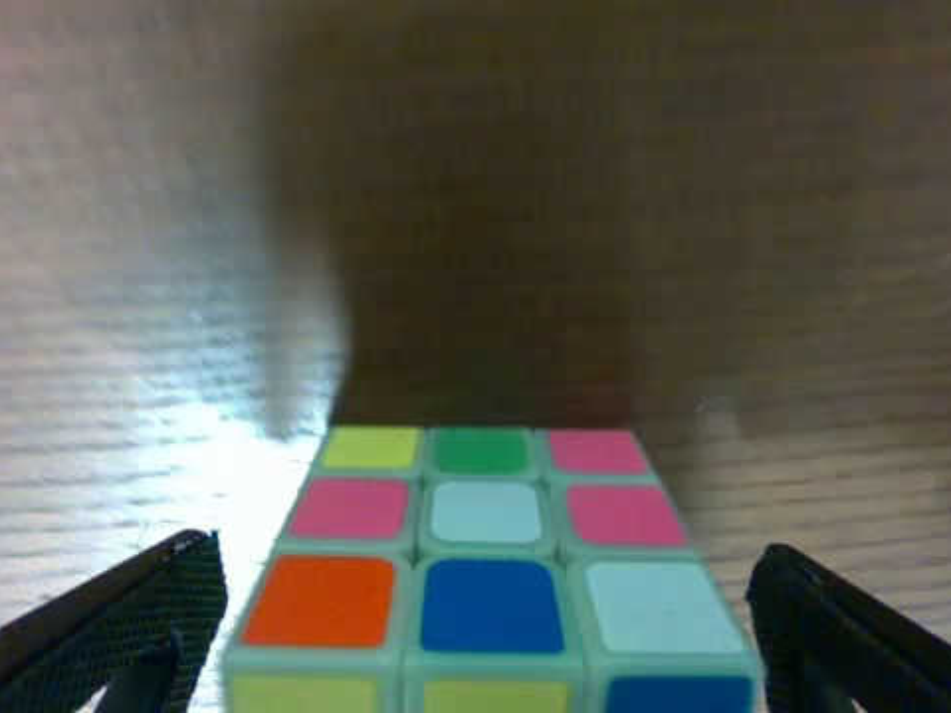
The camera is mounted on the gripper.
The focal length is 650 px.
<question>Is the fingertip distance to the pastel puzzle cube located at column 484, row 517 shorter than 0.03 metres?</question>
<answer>yes</answer>
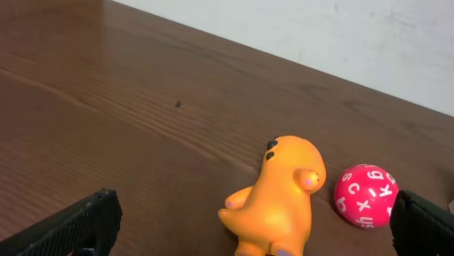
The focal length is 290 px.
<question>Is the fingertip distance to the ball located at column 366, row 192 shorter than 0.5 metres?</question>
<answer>yes</answer>
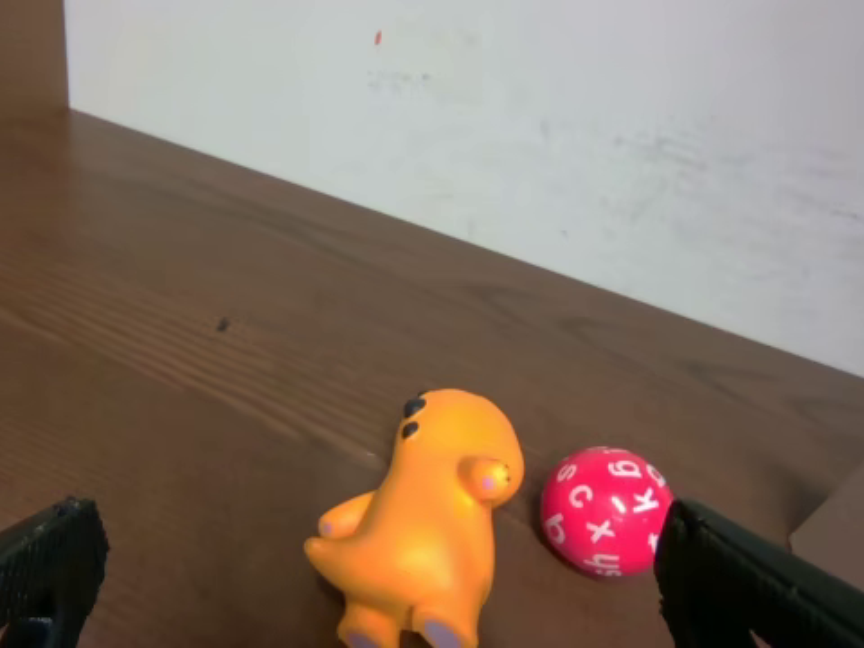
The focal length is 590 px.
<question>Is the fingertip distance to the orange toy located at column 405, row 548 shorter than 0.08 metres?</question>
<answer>no</answer>
